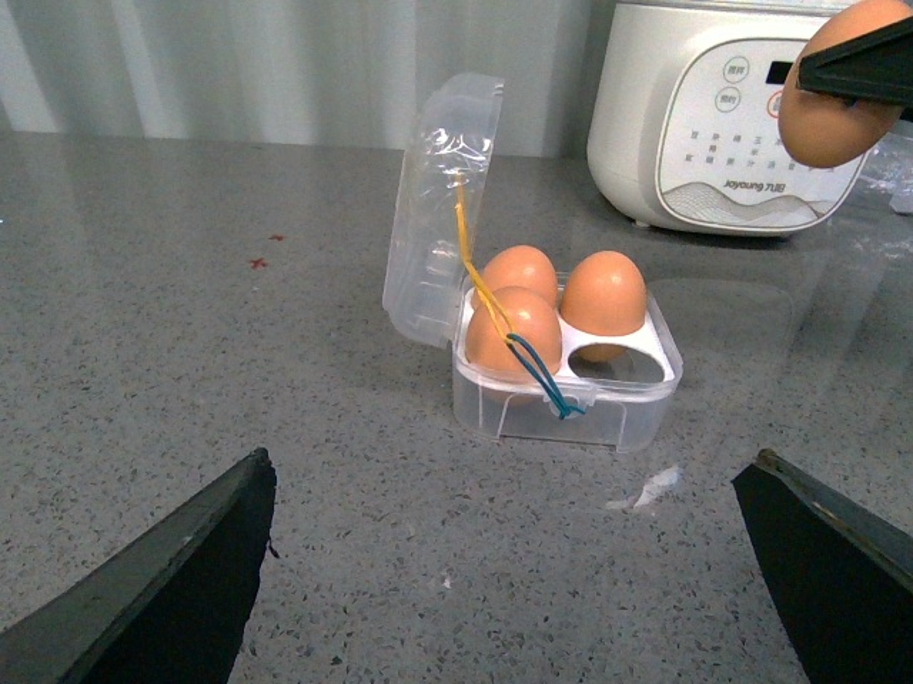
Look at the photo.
Q: With the camera held level facing south, which way from centre lies the orange-brown egg at column 825, row 131, west or east?
A: west
Q: If a printed copy of the photo were rotated by 180 degrees twice, where would the orange-brown egg at column 825, row 131 be, right or left?
A: right
